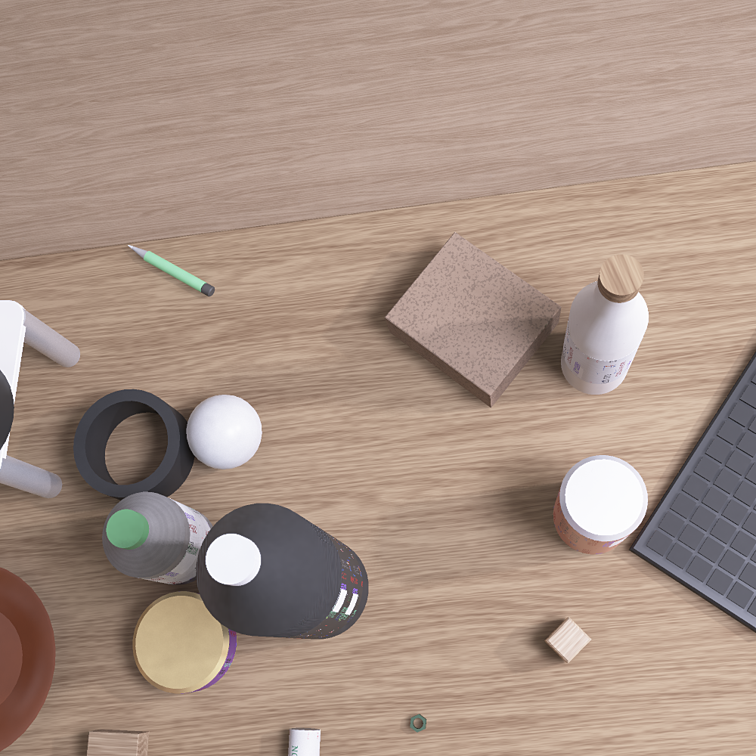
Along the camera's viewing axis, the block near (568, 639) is 33.6 inches out.
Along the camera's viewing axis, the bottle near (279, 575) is 25.9 inches out.
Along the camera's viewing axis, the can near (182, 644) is 35.1 inches out.
